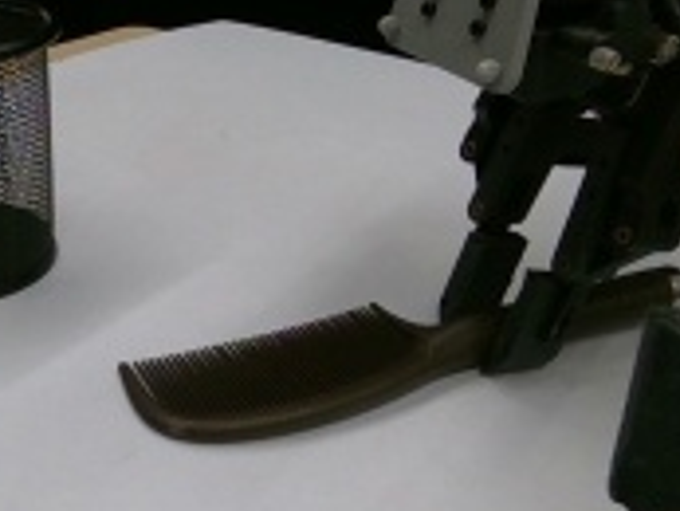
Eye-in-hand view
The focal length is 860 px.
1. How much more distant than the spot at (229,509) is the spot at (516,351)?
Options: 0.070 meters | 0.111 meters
0.070 meters
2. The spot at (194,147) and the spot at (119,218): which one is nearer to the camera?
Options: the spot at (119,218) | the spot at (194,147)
the spot at (119,218)
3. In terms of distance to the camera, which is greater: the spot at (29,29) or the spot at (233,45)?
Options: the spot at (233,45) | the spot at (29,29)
the spot at (233,45)
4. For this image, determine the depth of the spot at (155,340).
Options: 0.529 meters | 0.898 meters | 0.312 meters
0.312 meters
